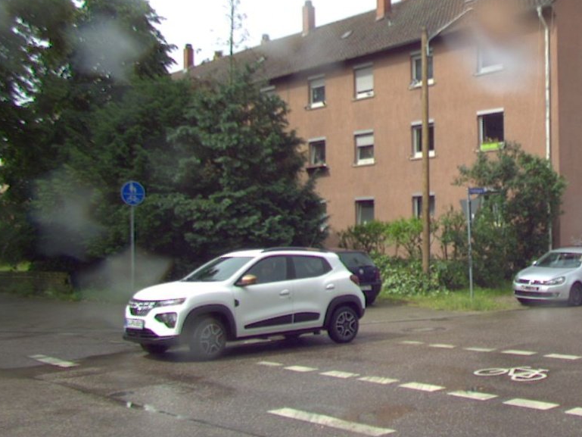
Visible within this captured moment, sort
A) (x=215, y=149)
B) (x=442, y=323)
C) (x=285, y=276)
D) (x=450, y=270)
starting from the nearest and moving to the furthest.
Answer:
1. (x=285, y=276)
2. (x=442, y=323)
3. (x=450, y=270)
4. (x=215, y=149)

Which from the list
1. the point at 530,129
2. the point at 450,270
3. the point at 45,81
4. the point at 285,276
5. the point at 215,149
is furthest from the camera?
the point at 45,81

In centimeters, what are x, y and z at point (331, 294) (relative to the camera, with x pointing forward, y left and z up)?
(1183, -64, -114)

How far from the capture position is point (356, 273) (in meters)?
12.3

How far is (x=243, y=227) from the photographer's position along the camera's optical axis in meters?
22.6

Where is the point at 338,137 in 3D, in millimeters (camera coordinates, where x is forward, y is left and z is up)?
(33128, -2124, 3436)

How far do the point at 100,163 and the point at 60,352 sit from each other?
1284cm

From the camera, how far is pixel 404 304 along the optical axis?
61.5 feet

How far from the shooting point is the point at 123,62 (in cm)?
3280

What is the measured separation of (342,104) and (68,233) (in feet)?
43.8

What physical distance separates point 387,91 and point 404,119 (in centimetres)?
156

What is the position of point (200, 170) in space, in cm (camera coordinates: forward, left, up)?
(2299, 253, 135)

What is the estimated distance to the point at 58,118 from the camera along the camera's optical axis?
3073 centimetres

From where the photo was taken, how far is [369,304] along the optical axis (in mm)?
12324

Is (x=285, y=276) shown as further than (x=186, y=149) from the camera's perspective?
No

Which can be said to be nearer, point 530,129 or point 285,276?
point 285,276

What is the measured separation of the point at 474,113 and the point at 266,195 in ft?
28.9

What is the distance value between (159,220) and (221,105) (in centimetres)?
400

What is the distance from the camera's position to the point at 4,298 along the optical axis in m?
23.4

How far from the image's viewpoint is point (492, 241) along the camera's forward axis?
21.4 m

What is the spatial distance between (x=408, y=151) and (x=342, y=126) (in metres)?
4.18

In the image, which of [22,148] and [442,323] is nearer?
[442,323]

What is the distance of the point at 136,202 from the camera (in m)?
20.7
